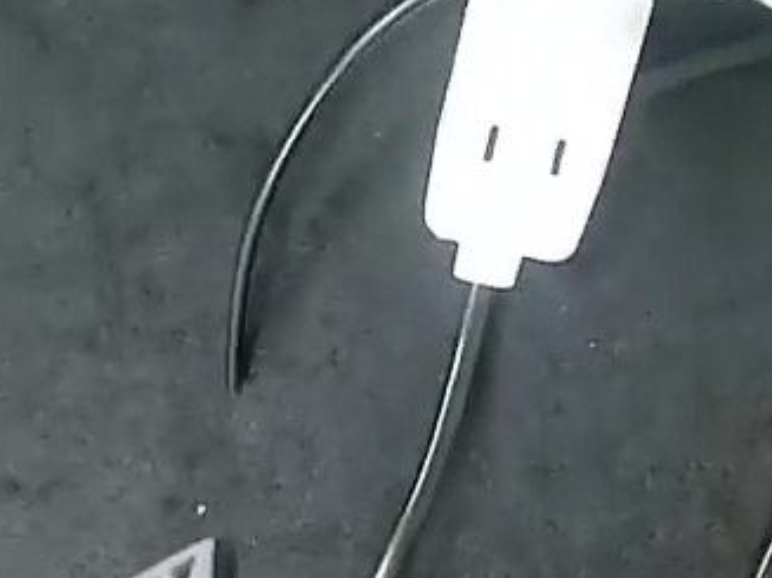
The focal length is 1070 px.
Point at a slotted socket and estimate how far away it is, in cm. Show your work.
Pixel: (530, 93)
Endpoints: (451, 75), (623, 118)
Span in the image = sqrt((623 - 451)**2 + (118 - 75)**2) = 177 px
Real span ~ 3.1 cm
Distance = focal length * real span / span in the image = 1070 * 3.1 / 177 = 18.7 cm
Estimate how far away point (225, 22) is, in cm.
21.0
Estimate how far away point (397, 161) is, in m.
0.21
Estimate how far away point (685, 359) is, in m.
0.22
